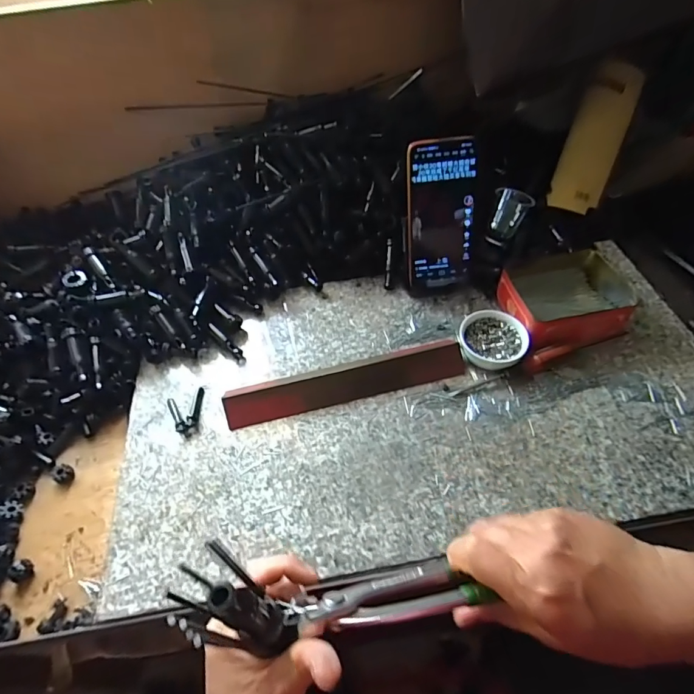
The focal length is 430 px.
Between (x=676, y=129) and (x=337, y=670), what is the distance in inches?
30.54

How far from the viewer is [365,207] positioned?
0.567 m

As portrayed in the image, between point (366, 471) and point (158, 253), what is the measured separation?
1.255ft

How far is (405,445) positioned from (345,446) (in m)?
0.060

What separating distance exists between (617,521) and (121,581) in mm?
433

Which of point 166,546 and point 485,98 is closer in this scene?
point 166,546

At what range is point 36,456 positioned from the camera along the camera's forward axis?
0.465m

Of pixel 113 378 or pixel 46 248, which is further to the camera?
pixel 46 248

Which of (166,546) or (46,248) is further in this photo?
(46,248)

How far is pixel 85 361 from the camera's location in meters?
0.482

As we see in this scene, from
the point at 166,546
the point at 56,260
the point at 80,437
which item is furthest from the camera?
the point at 56,260

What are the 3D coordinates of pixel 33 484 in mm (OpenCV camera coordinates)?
(-333, 146, 454)

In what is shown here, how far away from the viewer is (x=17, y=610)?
1.245 ft

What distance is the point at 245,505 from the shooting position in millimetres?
400

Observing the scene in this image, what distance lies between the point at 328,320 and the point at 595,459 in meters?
0.324

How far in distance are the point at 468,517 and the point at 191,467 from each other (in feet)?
0.885

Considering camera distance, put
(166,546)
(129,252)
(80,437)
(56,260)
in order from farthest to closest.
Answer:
(56,260) → (129,252) → (80,437) → (166,546)

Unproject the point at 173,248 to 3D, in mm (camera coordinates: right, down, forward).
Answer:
(-220, -124, 541)

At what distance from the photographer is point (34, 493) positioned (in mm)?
448

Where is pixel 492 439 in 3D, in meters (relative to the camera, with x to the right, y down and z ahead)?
(0.145, 0.093, 0.426)

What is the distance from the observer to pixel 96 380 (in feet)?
1.564

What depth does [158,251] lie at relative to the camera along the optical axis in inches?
21.72

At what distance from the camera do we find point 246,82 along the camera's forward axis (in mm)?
641
